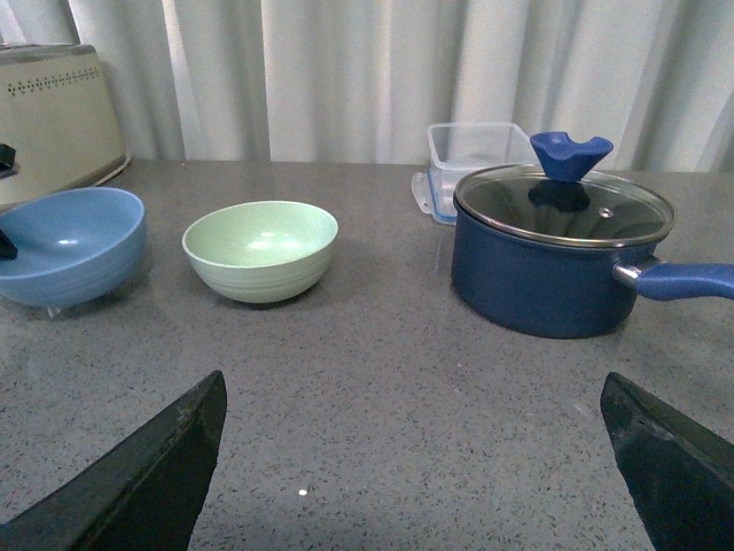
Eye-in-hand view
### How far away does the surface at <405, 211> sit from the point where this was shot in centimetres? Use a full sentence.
The surface at <405, 211> appears at a camera distance of 57.6 cm.

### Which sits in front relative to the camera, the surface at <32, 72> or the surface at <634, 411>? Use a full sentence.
Of the surface at <32, 72> and the surface at <634, 411>, the one in front from the camera's view is the surface at <634, 411>.

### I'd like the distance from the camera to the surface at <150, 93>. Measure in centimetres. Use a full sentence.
From the viewpoint of this photo, the surface at <150, 93> is 73.2 cm away.

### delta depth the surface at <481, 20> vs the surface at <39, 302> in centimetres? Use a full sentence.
The additional distance from the camera to the surface at <481, 20>, beyond the surface at <39, 302>, is 29.1 cm.

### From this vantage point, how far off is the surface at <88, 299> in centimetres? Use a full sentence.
From where the picture was taken, the surface at <88, 299> is about 34.4 cm away.

